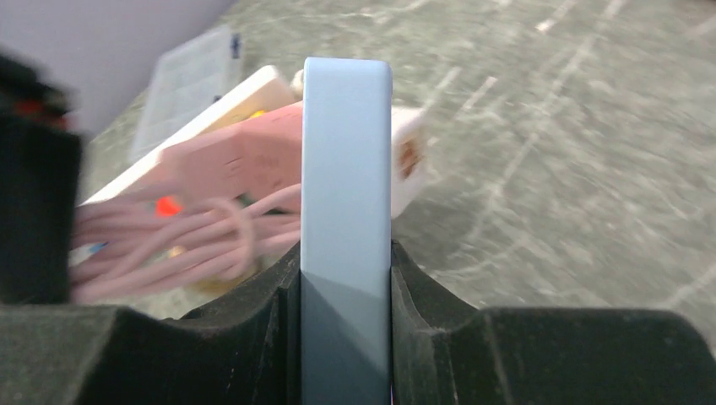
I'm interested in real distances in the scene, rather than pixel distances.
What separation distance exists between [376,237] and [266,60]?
482 mm

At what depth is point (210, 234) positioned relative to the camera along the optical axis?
0.183m

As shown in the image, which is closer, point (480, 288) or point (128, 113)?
point (480, 288)

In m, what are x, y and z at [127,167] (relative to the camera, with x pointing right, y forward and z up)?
(-0.353, 0.539, 0.050)

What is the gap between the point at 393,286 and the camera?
10.3 cm

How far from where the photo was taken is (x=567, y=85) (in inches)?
12.30

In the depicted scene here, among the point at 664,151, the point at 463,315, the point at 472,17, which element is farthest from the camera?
the point at 472,17

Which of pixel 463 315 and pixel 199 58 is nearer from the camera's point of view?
pixel 463 315

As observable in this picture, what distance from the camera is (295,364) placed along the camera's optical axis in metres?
0.107

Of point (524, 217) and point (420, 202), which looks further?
point (420, 202)

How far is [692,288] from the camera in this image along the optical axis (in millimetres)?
220

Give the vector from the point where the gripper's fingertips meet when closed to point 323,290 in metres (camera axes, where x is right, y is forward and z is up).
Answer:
(-0.006, -0.043, -0.007)

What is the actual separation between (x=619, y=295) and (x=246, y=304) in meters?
0.246

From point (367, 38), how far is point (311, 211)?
0.396 meters

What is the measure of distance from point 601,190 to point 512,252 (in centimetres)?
7.9

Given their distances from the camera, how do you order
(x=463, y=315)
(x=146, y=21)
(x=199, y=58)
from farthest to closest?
(x=146, y=21) → (x=199, y=58) → (x=463, y=315)

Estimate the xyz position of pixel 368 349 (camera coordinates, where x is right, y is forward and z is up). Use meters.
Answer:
(0.001, 0.105, -0.043)

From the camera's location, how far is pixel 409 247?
1.003 feet

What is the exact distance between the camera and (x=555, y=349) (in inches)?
1.21

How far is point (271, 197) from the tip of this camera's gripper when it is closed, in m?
0.084

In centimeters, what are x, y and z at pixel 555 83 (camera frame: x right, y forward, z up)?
(16.7, 31.7, 10.2)

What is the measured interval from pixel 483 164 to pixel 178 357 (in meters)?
0.298

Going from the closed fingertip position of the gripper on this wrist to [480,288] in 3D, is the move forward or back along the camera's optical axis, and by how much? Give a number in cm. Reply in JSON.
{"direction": "forward", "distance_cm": 12.0}

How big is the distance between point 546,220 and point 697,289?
0.093 m

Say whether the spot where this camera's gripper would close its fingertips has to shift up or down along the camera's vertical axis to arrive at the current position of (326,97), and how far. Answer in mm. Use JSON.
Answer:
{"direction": "up", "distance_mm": 49}

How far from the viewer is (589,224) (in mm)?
258

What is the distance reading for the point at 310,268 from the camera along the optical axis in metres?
0.106
